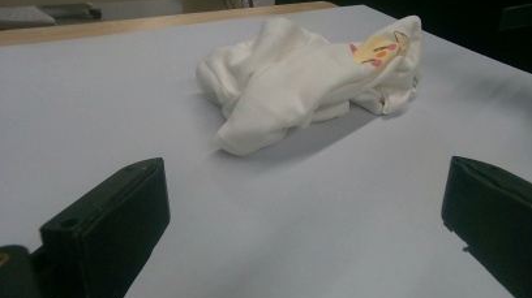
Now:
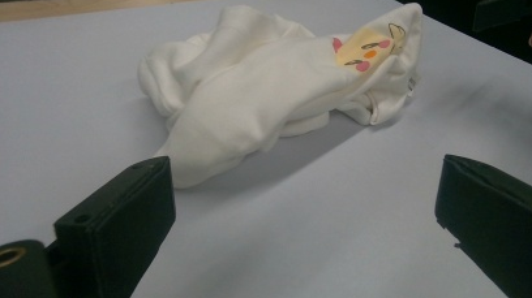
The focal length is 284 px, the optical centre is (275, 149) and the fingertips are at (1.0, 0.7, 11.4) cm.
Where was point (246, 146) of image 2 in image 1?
[293, 118]
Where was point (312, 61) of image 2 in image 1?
[337, 58]
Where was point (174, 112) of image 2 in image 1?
[232, 98]
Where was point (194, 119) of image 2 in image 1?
[253, 98]
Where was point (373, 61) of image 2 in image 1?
[384, 60]
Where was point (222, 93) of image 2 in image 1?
[272, 80]
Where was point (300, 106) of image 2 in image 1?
[332, 90]
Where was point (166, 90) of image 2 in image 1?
[225, 81]
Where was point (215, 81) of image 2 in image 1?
[266, 72]
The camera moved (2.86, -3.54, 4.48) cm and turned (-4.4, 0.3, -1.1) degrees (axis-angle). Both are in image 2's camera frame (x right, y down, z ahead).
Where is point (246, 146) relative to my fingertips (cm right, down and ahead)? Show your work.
Same point in image 1: (293, 118)
Lens distortion: small
Without the rotation = (293, 118) rotated by (4.4, -0.3, 1.1) degrees = (293, 96)
Parallax in y = 96 - 146 = -50 px
Pixels from centre = 96 - 149 = -53 px
Depth = (focal length × move down - pixels from centre × move ahead) / parallax = (284 × (-3.54) - (-53) × 4.48) / (-50) = (-1005.36 - (-237.44)) / (-50) = -767.92 / (-50) = 15.4 cm
Right of the camera = (x - centre x) × depth / focal length = (246 - 275) × 15.4 / 284 = -1.6 cm
Down from the camera = (y - centre y) × depth / focal length = (146 - 149) × 15.4 / 284 = -0.2 cm
Offset = (right, down, depth) - fingertips = (-1.6, -0.2, 15.4) - (1.0, 0.7, 11.4) = (-2.6, -0.9, 4.0) cm
Is that point where the fingertips would close? no
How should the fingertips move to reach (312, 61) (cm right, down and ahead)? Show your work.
Same point in image 1: (337, 58)
Lens distortion: small
Without the rotation = (337, 58) rotated by (4.4, -0.3, 1.1) degrees = (339, 35)
Parallax in x = 339 - 312 = 27 px
Pixels from centre = 339 - 275 = 64 px
Depth = (focal length × move right - pixels from centre × move ahead) / parallax = (284 × 2.86 - 64 × 4.48) / 27 = (812.24 - 286.72) / 27 = 525.52 / 27 = 19.5 cm
Right of the camera = (x - centre x) × depth / focal length = (312 - 275) × 19.5 / 284 = 2.5 cm
Down from the camera = (y - centre y) × depth / focal length = (61 - 149) × 19.5 / 284 = -6.0 cm
Offset = (right, down, depth) - fingertips = (2.5, -6.0, 19.5) - (1.0, 0.7, 11.4) = (1.5, -6.7, 8.1) cm
Is that point where the fingertips would close? no
